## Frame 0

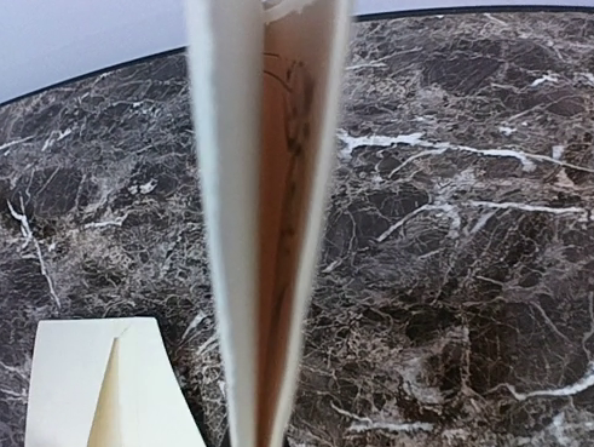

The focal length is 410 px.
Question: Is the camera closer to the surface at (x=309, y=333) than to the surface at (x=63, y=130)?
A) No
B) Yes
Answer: B

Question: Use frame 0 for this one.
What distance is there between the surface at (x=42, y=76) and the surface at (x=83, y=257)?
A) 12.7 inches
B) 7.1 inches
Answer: A

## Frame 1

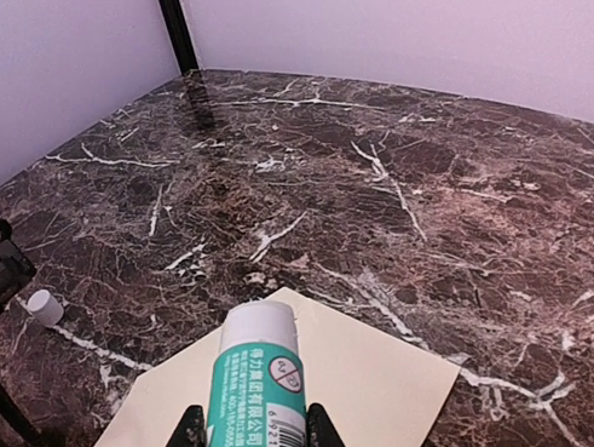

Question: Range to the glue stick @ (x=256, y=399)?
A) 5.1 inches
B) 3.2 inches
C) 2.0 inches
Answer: B

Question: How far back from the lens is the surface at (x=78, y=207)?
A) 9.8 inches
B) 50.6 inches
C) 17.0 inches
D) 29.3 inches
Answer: C

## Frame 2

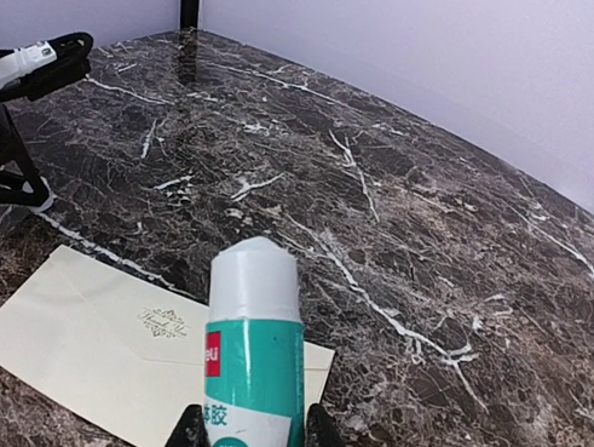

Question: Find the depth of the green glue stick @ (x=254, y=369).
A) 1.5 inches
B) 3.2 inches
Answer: B

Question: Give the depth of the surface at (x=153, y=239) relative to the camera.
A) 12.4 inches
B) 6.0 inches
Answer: A

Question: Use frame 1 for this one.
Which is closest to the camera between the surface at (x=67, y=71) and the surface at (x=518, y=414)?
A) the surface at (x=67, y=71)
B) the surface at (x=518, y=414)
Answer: B

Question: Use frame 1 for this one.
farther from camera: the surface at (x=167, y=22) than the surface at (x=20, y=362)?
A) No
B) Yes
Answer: B

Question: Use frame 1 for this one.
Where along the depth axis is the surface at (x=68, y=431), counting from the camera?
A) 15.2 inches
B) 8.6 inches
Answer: B

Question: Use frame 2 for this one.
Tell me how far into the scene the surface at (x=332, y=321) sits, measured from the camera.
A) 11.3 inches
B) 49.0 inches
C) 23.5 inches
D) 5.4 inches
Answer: A

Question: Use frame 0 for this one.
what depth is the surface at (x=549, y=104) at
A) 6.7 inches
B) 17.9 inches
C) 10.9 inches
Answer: C

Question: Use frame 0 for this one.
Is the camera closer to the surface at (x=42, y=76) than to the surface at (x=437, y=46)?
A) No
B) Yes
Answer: A

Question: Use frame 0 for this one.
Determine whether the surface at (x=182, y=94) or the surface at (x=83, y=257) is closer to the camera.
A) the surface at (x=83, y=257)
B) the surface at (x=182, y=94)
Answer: A

